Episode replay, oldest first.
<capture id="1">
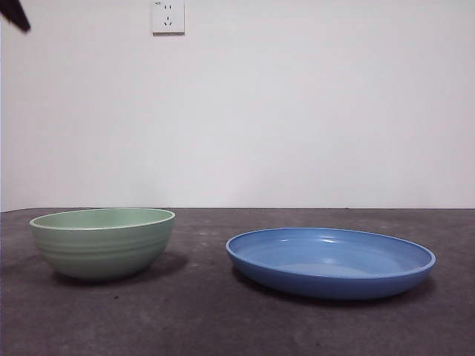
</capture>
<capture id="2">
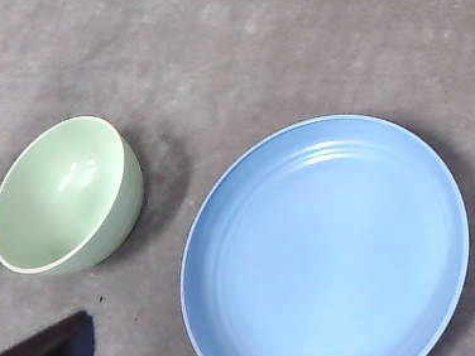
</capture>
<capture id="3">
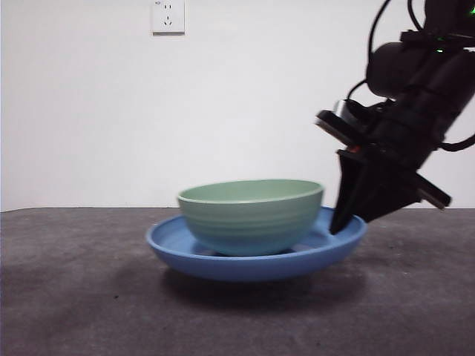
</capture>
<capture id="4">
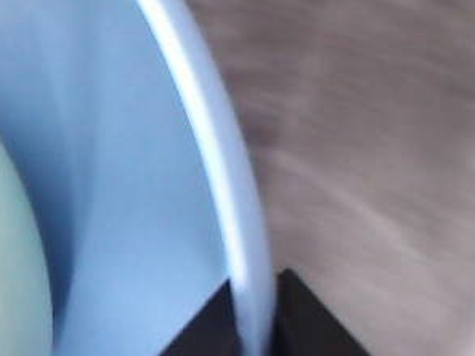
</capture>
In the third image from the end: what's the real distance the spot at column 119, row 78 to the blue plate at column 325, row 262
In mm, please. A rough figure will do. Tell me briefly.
My estimate is 318 mm.
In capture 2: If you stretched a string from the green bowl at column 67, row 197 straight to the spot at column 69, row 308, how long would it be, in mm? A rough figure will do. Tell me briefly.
Close to 111 mm.
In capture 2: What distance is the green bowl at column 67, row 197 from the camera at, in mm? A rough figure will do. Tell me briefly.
Maybe 545 mm.
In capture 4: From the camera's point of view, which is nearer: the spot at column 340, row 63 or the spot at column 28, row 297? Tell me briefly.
The spot at column 28, row 297 is nearer.
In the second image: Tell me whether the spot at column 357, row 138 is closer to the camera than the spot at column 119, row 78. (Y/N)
Y
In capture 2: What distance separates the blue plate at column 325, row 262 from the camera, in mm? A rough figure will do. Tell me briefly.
Somewhere near 374 mm.
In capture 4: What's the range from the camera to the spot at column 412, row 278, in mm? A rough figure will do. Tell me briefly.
Around 150 mm.
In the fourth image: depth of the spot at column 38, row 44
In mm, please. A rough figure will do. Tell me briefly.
Looks like 142 mm.
